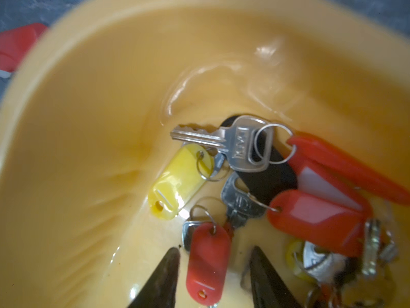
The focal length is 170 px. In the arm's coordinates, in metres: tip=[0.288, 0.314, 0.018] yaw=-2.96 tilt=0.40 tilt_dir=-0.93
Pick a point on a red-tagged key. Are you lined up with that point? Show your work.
Red-tagged key: at (208, 266)
Spot straight below the gripper: (215, 251)
Offset right in the picture ≈ -0.002 m
Offset up in the picture ≈ -0.006 m
Picture right, in the arm's axes = (cos(yaw), sin(yaw)) = (cos(-2.96), sin(-2.96)) = (-0.984, -0.181)
Picture up, in the arm's axes = (-sin(yaw), cos(yaw)) = (0.181, -0.984)
Move = offset right × picture right + offset up × picture up = -0.002 × (-0.984, -0.181) + (-0.006) × (0.181, -0.984) = (0.001, 0.006) m
New position = tip + move = (0.288, 0.314) + (0.001, 0.006) = (0.289, 0.320) m
Distance to move = √(0.001² + 0.006²) = 0.006 m
Lined up (within 0.02 m)? 0.006 < 0.02, so yes
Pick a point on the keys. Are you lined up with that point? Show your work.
Keys: at (239, 149)
Spot straight below the gripper: (215, 251)
Offset right in the picture ≈ 0.013 m
Offset up in the picture ≈ 0.053 m
Picture right, in the arm's axes = (cos(yaw), sin(yaw)) = (cos(-2.96), sin(-2.96)) = (-0.984, -0.181)
Picture up, in the arm's axes = (-sin(yaw), cos(yaw)) = (0.181, -0.984)
Move = offset right × picture right + offset up × picture up = 0.013 × (-0.984, -0.181) + 0.053 × (0.181, -0.984) = (-0.003, -0.055) m
New position = tip + move = (0.288, 0.314) + (-0.003, -0.055) = (0.285, 0.259) m
Distance to move = √((-0.003)² + (-0.055)²) = 0.055 m
Lined up (within 0.02 m)? 0.055 ≥ 0.02, so no
